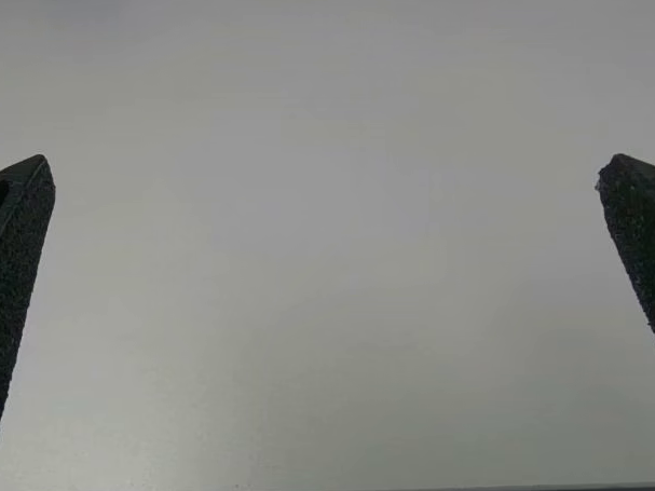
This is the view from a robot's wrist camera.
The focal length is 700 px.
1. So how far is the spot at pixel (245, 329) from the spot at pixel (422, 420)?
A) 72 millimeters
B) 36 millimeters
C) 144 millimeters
A
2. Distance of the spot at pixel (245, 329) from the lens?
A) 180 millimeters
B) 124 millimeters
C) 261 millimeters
C
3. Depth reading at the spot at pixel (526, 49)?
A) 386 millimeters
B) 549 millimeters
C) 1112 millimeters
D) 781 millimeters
A
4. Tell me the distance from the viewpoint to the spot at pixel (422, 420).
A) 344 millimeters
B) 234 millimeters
B
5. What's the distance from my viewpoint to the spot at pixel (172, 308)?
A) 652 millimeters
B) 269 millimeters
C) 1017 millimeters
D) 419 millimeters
B
